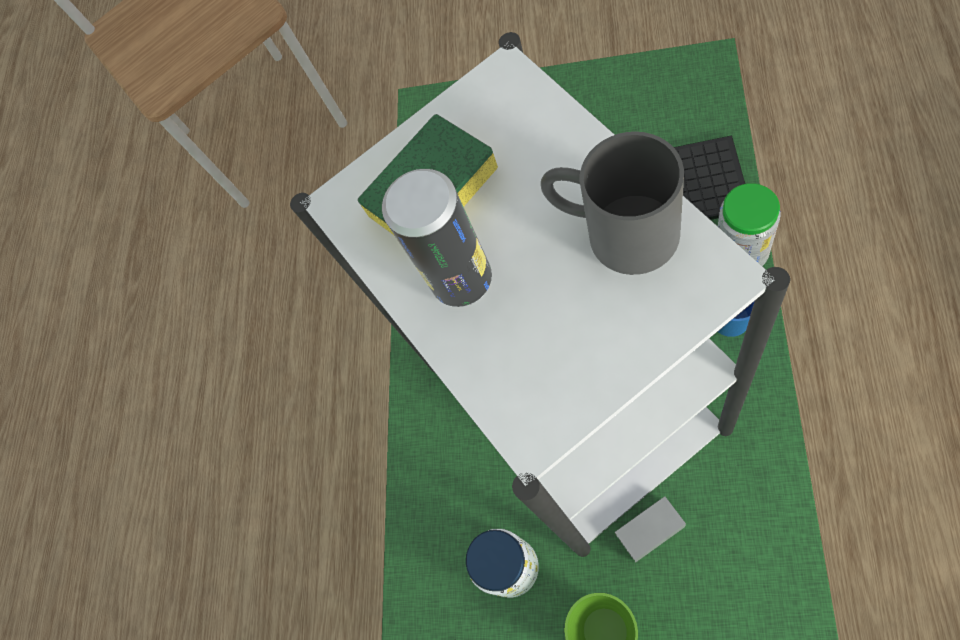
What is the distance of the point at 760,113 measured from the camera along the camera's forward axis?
2.078m

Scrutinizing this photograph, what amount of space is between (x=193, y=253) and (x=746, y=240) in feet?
5.758

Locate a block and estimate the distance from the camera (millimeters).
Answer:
(650, 529), 979 millimeters

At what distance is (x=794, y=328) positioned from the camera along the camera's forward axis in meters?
1.850

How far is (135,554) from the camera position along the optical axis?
78.31 inches

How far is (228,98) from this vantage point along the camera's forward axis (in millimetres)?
2494

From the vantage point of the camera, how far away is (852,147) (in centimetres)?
198.8

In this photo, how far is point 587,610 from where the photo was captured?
3.168ft

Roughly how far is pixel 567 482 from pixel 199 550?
145.5 centimetres

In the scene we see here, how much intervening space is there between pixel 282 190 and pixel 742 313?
1.600 meters

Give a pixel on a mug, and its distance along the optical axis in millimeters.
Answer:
[627, 190], 635 millimeters

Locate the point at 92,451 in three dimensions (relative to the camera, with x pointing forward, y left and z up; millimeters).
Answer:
(2125, 1058, -359)

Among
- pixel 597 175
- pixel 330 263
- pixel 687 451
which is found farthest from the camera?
pixel 330 263

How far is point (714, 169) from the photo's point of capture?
1.163m

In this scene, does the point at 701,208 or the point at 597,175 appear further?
the point at 701,208

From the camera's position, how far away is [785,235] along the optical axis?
6.362 ft

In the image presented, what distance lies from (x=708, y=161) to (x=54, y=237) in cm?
209.7

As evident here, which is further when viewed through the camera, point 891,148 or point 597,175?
point 891,148

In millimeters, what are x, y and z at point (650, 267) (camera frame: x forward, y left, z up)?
(613, -134, 41)
